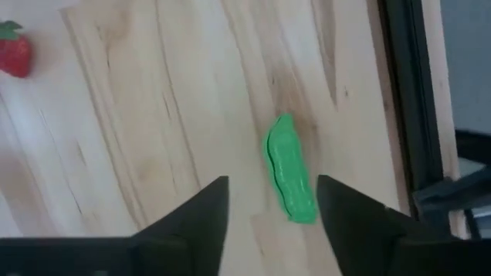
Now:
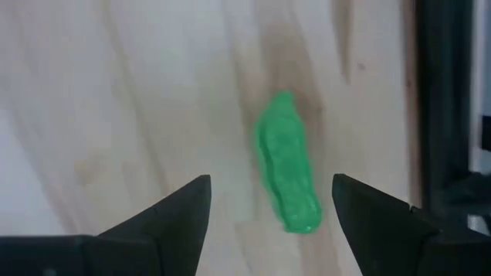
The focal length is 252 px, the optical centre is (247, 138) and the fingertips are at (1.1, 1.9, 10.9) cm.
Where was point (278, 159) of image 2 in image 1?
[280, 164]
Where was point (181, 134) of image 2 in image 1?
[210, 145]
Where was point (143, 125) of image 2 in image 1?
[185, 137]
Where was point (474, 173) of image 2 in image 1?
[445, 178]
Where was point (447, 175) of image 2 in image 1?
[423, 179]
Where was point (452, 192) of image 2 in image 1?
[425, 192]
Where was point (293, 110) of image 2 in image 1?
[291, 127]
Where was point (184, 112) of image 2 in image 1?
[212, 128]
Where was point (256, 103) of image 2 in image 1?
[265, 122]
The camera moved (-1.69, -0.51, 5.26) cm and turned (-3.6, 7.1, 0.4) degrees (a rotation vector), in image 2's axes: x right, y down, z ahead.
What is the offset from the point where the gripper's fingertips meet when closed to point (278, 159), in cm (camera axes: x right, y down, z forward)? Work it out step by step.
Same point in image 1: (280, 164)
Lens distortion: small
Without the rotation = (280, 164) rotated by (3.6, -7.1, -0.4) degrees = (249, 148)
Disparity in x = 249 - 278 = -29 px
Pixels from centre = 249 - 247 = 2 px
Depth = (focal length · move right - pixels from centre · move ahead) / disparity = (252 · (-1.69) - 2 · 5.26) / (-29) = (-425.88 - 10.52) / (-29) = -436.4 / (-29) = 15.0 cm
Right of the camera = (x - centre x) · depth / focal length = (278 - 247) · 15.0 / 252 = 1.8 cm
Down from the camera = (y - centre y) · depth / focal length = (159 - 138) · 15.0 / 252 = 1.2 cm
From the fingertips = (right, down, depth) - fingertips = (1.8, 1.2, 15.0) - (1.1, 1.9, 10.9) = (0.7, -0.7, 4.1) cm
Would closing now pinch that exact spot? no
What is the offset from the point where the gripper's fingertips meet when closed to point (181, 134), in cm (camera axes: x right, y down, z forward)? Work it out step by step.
Same point in image 1: (210, 145)
Lens distortion: small
Without the rotation = (210, 145) rotated by (3.6, -7.1, -0.4) degrees = (177, 129)
Disparity in y = 129 - 134 = -5 px, too small to triangulate
Estimated depth ≈ 15.7 cm
Right of the camera = (x - centre x) · depth / focal length = (181 - 247) · 15.7 / 252 = -4.1 cm
Down from the camera = (y - centre y) · depth / focal length = (134 - 138) · 15.7 / 252 = -0.2 cm
From the fingertips = (right, down, depth) - fingertips = (-4.1, -0.2, 15.7) - (1.1, 1.9, 10.9) = (-5.2, -2.1, 4.8) cm
Would closing now pinch that exact spot? no
